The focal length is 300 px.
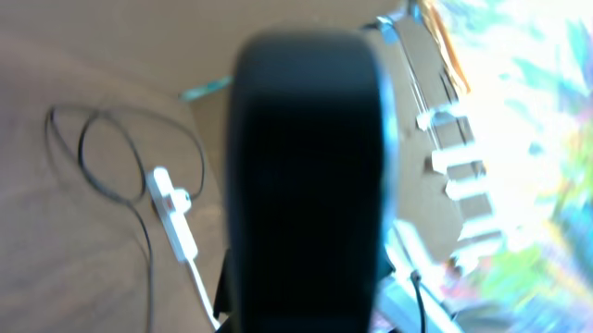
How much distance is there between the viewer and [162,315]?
0.543 meters

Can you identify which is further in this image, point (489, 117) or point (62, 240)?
point (489, 117)

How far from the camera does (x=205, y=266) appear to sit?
0.756m

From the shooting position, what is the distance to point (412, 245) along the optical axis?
1010 mm

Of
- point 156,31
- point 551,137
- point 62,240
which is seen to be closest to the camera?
point 62,240

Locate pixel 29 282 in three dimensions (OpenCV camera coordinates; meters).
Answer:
(-0.314, 0.135, 0.349)

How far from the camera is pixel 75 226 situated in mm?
435

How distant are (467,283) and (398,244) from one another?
0.858 feet

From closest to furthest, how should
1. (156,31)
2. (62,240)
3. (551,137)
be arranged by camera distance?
1. (62,240)
2. (156,31)
3. (551,137)

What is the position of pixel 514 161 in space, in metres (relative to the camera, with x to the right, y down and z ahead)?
(0.706, -0.019, 0.969)

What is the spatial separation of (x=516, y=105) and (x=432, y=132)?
10.92 inches

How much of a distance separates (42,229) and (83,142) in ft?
0.582

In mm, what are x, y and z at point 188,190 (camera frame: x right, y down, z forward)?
(-295, 62, 816)

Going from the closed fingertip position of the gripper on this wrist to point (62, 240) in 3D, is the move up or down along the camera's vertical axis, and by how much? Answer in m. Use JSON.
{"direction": "down", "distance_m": 0.067}

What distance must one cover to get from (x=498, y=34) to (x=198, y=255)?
1123mm

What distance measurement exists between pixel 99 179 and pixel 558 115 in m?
1.266

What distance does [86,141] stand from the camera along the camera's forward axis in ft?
1.693

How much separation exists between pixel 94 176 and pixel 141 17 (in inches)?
11.75

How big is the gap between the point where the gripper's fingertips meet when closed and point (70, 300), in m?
0.438

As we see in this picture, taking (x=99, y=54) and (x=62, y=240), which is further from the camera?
(x=99, y=54)

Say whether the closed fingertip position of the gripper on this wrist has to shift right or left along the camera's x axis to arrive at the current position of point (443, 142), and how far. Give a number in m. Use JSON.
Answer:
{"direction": "right", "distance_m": 0.480}

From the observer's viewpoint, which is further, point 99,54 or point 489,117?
point 489,117

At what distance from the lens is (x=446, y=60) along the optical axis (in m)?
0.972

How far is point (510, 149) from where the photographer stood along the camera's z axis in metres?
0.968

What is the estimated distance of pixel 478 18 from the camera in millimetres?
962

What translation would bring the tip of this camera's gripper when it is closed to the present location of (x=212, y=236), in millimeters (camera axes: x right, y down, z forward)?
(-241, 164, 764)

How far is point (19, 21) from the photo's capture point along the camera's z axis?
46.0 centimetres
